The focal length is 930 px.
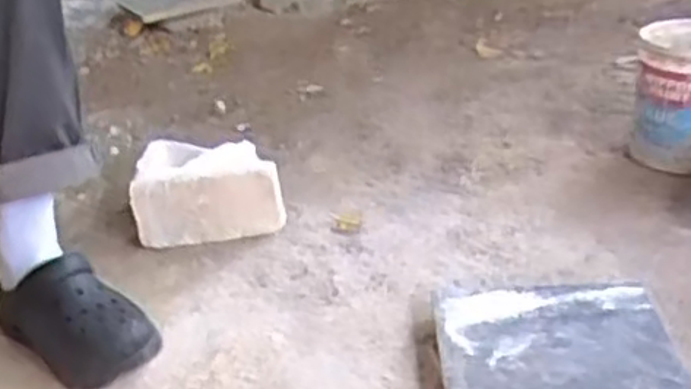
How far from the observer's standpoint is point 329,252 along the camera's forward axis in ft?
4.006

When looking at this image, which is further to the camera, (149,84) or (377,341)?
(149,84)

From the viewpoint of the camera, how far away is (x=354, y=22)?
6.722 ft

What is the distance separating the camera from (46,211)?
1020mm

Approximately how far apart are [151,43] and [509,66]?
776 mm

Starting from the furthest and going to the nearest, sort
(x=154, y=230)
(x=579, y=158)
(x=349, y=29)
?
(x=349, y=29) > (x=579, y=158) > (x=154, y=230)

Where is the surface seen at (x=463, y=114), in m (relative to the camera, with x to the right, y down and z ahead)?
(0.205, -0.138, 1.601)

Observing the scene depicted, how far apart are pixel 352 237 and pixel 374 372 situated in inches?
11.35

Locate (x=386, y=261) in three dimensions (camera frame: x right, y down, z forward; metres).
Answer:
(0.053, 0.086, 1.194)

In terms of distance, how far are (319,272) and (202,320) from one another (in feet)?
0.549

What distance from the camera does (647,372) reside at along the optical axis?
0.941m

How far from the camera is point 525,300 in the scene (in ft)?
3.455

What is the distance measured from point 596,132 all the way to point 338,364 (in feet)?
2.419

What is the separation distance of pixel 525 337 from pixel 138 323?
41.1cm

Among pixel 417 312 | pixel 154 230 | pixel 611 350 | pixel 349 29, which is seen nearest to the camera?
pixel 611 350

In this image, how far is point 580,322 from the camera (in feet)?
3.323

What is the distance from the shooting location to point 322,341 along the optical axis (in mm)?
1053

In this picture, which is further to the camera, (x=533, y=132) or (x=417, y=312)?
(x=533, y=132)

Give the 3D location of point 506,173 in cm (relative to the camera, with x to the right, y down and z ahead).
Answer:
(24.8, -3.3, 142.6)

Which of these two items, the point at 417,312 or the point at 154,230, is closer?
the point at 417,312

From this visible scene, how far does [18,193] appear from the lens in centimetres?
98.9

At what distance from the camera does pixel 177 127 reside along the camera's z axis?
1.619 m

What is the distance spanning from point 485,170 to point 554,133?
0.189 m
